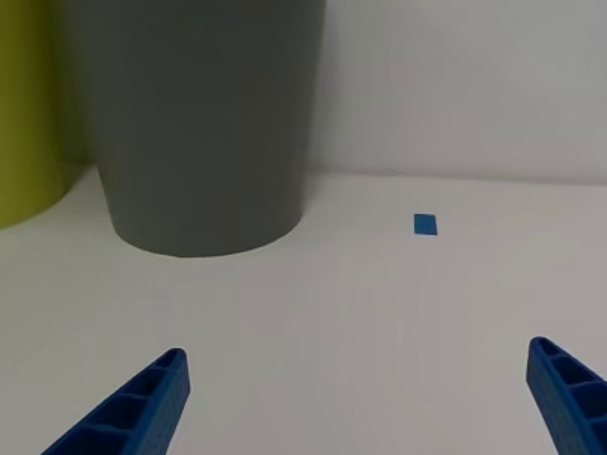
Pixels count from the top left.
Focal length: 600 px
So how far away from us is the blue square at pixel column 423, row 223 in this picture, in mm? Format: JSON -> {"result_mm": 503}
